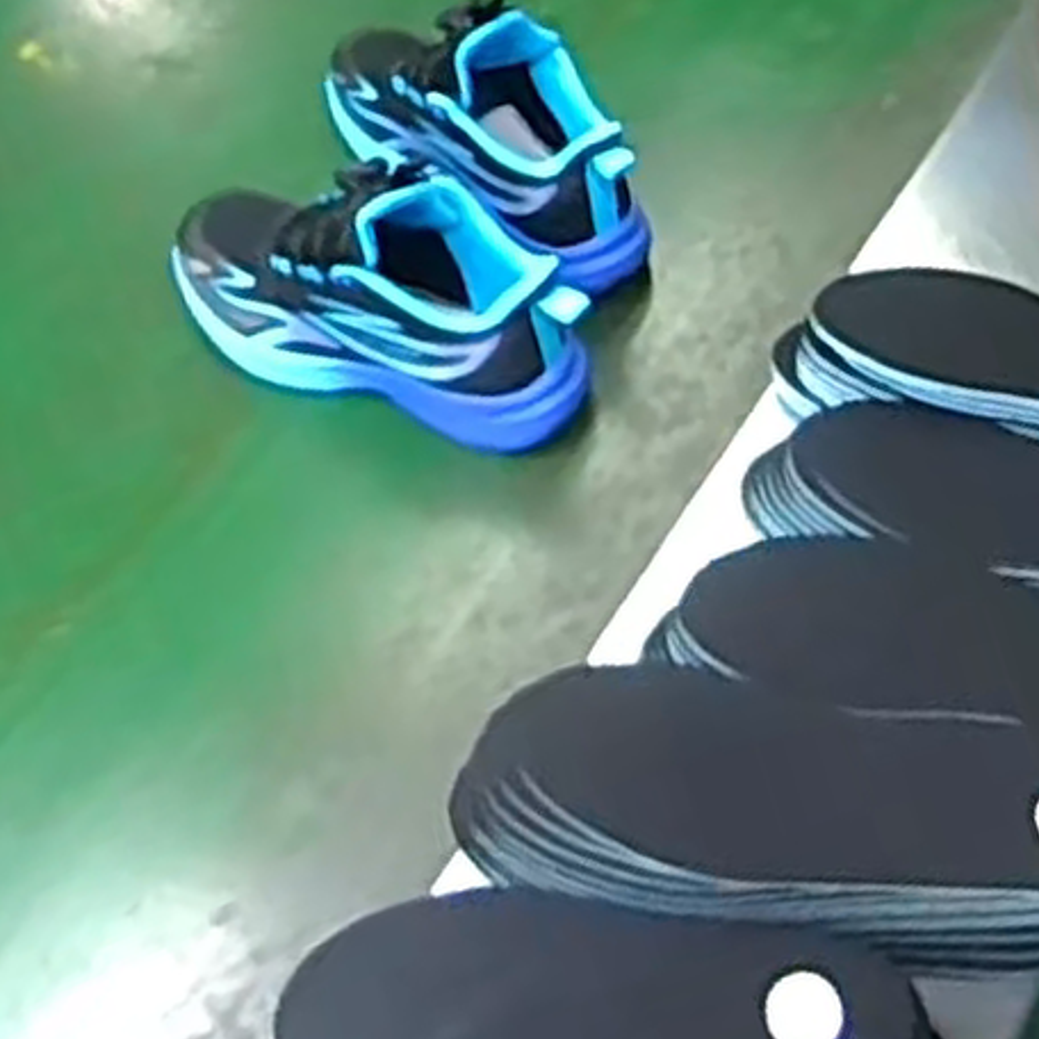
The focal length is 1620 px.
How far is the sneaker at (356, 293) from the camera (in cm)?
85.0
